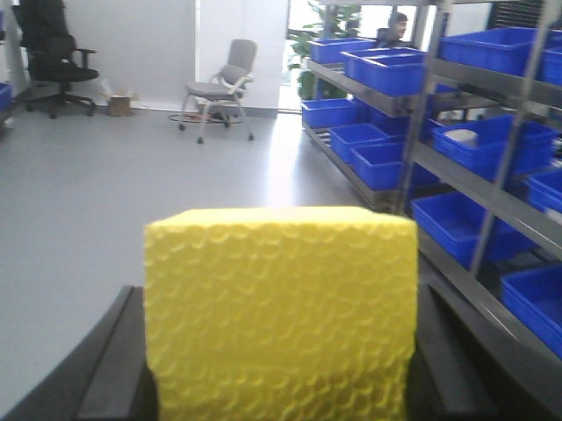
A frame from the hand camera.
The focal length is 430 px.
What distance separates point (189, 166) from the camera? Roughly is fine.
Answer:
Approx. 3.3 m.
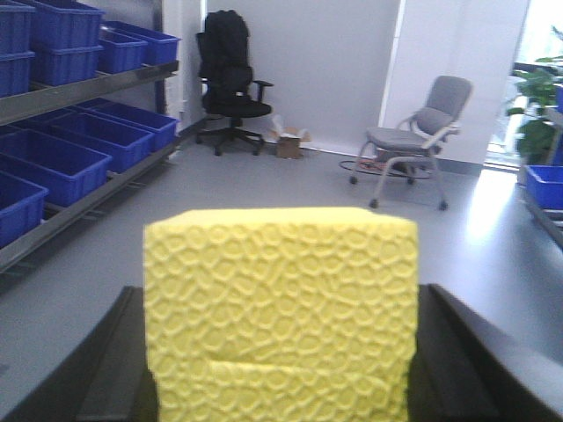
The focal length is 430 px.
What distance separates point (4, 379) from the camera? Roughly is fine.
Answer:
Approx. 1.4 m.
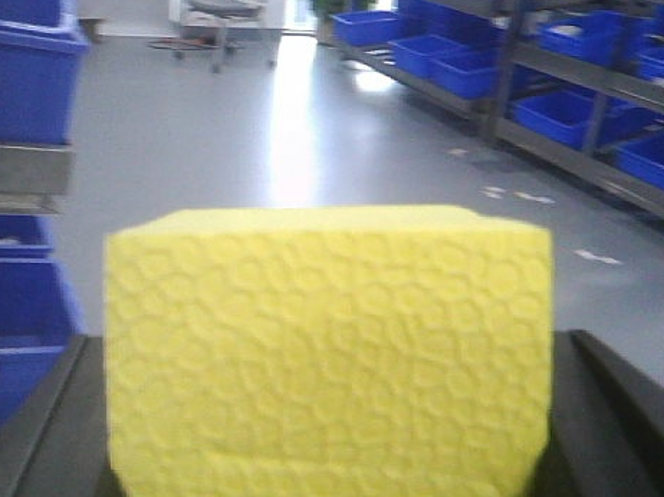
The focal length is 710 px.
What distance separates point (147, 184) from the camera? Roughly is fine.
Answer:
Approx. 2.7 m.
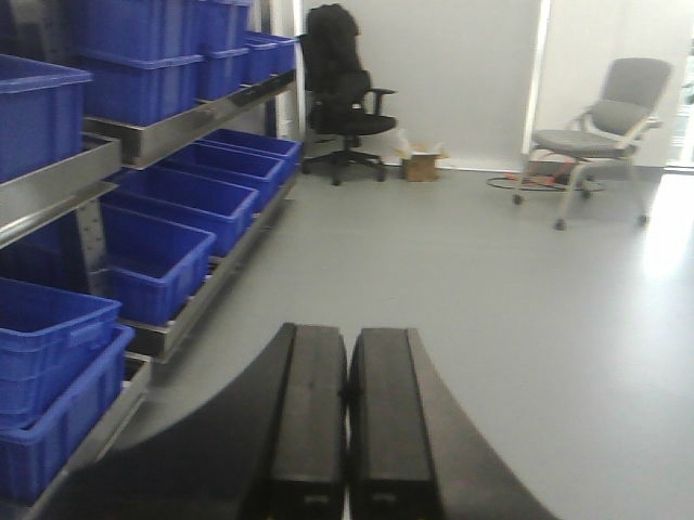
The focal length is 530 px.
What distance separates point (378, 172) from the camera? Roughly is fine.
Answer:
Approx. 3.8 m.
